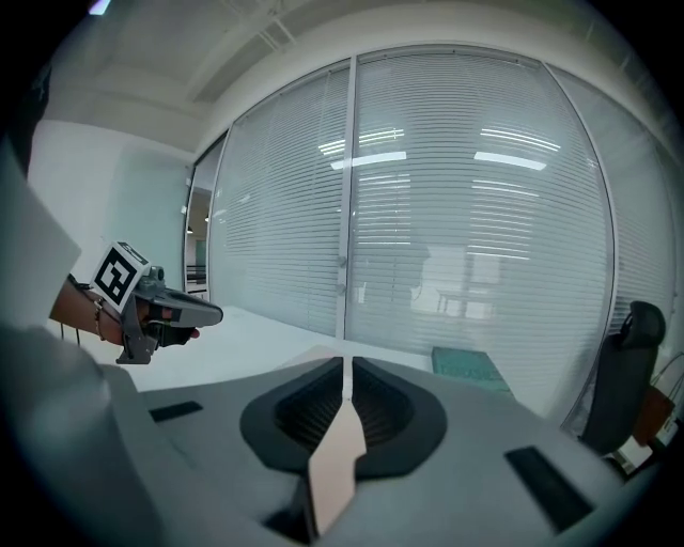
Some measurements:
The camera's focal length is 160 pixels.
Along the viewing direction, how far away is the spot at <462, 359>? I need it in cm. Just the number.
36
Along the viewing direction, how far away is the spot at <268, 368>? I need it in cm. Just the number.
37
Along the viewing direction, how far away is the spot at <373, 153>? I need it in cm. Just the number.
51
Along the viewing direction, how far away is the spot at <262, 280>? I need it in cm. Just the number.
75
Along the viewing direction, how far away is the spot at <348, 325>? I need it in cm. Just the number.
57
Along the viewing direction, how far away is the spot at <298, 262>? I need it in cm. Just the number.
66
